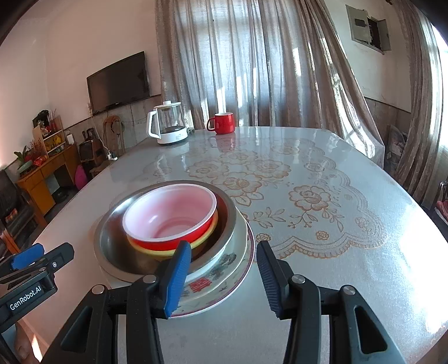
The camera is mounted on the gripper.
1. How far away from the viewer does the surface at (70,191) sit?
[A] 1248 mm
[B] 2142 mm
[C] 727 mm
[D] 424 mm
[B]
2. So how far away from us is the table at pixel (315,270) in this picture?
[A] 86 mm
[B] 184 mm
[B]
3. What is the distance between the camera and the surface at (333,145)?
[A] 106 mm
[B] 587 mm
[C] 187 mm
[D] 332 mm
[B]
